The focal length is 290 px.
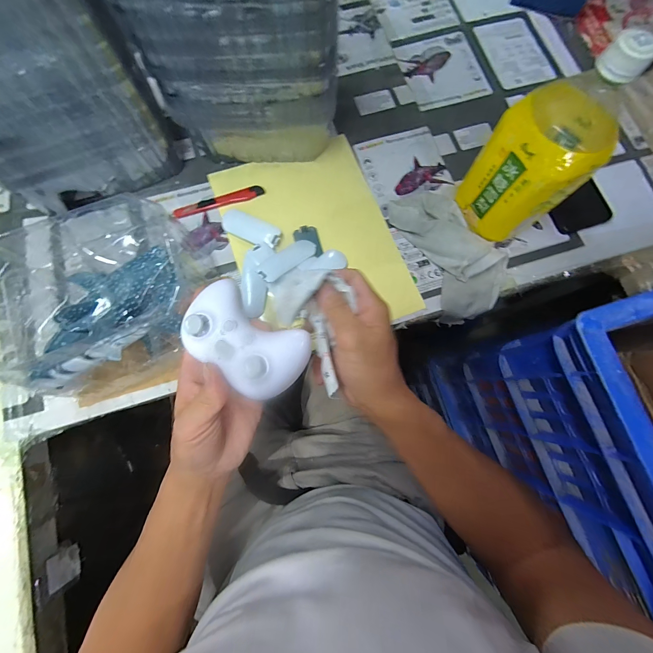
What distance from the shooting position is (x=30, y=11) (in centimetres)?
22.1

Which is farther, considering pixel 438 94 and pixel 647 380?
pixel 438 94

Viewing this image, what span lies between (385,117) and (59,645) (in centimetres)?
78.0

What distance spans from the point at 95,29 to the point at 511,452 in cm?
75.2

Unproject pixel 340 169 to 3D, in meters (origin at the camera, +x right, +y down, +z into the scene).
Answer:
(0.020, -0.225, 0.417)

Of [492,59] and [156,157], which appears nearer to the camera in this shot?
[156,157]

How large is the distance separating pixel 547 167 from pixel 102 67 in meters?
0.42

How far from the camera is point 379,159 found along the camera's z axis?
1.383ft

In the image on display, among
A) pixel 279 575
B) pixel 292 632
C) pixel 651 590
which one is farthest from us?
pixel 651 590

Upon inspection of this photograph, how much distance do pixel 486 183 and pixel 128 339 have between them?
1.402ft

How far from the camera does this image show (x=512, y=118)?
0.925 feet

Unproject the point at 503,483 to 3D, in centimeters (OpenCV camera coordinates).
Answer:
(17.3, 15.3, 28.4)

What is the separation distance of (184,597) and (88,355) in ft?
0.83

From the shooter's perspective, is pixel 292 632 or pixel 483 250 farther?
pixel 483 250

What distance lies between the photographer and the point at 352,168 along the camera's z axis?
41.7 centimetres

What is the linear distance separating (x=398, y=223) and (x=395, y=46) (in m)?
0.32

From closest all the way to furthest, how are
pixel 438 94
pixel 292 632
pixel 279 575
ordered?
pixel 292 632
pixel 279 575
pixel 438 94

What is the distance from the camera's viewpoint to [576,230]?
39.8cm

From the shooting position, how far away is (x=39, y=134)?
298 mm

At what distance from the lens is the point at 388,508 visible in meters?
0.38

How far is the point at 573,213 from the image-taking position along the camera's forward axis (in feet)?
1.30

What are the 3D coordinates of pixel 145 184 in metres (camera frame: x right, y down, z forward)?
(-0.250, -0.197, 0.402)

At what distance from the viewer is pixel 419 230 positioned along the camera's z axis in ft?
1.26
